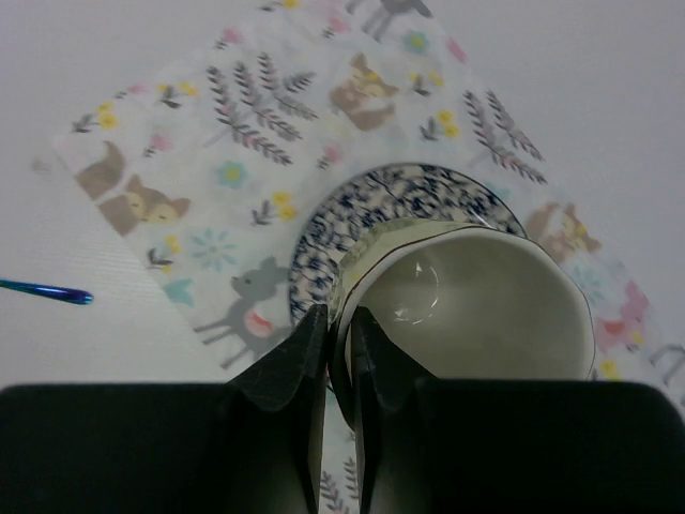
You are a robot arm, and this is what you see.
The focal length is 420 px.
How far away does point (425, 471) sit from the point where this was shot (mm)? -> approx. 39 millimetres
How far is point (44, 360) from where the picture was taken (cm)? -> approx. 32.8 centimetres
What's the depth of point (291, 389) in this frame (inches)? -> approx. 3.0 inches
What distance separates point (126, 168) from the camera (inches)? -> approx. 13.8 inches
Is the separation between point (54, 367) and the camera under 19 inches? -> yep
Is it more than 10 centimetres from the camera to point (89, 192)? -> yep
